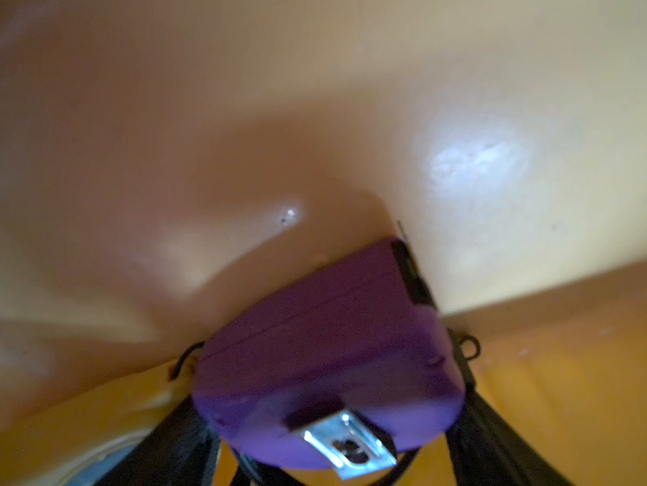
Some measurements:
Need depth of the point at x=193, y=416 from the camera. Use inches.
3.2
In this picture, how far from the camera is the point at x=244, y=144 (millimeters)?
58
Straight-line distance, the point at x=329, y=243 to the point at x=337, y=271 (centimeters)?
0.8
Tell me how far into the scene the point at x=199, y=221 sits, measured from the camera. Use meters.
0.069
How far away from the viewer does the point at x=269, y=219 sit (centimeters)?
7.0
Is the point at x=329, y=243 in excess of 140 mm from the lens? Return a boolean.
false
